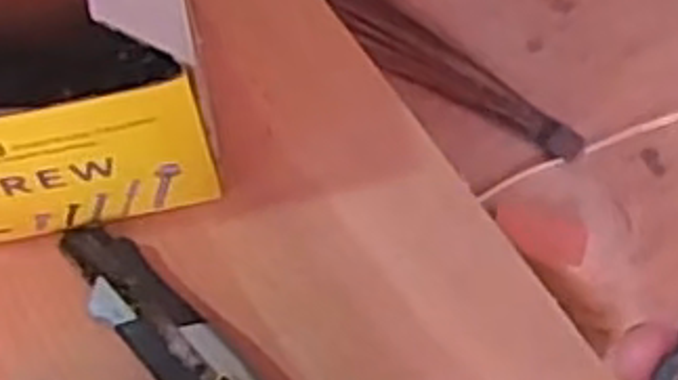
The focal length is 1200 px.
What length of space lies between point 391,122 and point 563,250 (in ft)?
2.831

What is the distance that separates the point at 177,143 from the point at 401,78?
101.9 cm

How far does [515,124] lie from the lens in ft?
4.739

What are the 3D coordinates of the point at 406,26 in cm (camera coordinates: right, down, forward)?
(8.6, -20.8, 152.3)

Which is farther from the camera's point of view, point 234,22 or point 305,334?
point 234,22

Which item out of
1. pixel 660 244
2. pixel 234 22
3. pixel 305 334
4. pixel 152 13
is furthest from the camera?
pixel 660 244

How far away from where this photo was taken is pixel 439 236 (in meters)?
0.541

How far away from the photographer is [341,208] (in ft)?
1.785

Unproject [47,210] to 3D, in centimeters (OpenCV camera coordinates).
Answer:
(-12.4, 0.9, 52.4)

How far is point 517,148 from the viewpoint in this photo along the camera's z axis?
1440mm

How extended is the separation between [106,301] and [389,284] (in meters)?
0.122

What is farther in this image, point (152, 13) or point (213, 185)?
point (213, 185)

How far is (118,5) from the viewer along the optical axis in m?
0.447

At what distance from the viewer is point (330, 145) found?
1.837ft

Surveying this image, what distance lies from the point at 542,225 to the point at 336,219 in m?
0.891

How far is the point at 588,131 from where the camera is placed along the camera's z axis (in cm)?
144.4

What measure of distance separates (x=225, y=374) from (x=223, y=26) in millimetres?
183

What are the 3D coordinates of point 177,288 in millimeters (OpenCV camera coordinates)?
(-70, 43, 528)

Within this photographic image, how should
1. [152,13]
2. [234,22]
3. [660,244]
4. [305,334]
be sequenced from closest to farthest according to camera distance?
[152,13], [305,334], [234,22], [660,244]

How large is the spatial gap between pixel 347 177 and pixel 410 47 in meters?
0.974

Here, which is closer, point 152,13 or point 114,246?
point 152,13

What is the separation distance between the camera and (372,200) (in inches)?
21.50

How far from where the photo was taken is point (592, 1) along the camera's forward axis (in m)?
1.544
